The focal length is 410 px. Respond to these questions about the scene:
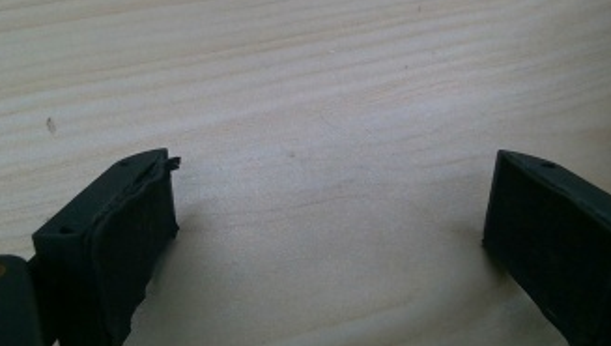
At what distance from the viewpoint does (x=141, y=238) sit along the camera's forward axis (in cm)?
7.7

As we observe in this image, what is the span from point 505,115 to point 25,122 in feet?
0.466

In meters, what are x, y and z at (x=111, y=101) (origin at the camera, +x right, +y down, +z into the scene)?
(-0.059, -0.021, 0.120)

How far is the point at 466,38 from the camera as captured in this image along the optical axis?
13.3 centimetres

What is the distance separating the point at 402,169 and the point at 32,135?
0.348ft

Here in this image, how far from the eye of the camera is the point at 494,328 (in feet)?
0.311

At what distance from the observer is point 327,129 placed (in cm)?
11.7

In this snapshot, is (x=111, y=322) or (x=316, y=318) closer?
(x=111, y=322)

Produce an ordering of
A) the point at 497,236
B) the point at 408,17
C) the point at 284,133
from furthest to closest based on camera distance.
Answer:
1. the point at 408,17
2. the point at 284,133
3. the point at 497,236

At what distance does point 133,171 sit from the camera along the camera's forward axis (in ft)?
0.267

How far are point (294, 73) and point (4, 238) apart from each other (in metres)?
0.090

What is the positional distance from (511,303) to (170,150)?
95mm

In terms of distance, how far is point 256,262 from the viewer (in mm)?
100

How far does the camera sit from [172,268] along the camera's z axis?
0.326 feet

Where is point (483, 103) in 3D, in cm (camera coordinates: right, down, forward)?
(5.3, -2.1, 12.2)

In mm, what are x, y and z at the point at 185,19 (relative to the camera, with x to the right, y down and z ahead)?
(-41, -52, 135)

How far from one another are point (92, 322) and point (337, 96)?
0.282ft

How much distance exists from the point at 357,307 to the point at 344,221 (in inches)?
0.83

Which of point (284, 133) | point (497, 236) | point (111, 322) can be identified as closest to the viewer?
point (111, 322)

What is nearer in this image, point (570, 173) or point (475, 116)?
point (570, 173)

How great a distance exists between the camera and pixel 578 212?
0.069 metres

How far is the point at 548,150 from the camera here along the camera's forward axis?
0.379ft

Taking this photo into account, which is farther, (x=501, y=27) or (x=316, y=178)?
(x=501, y=27)
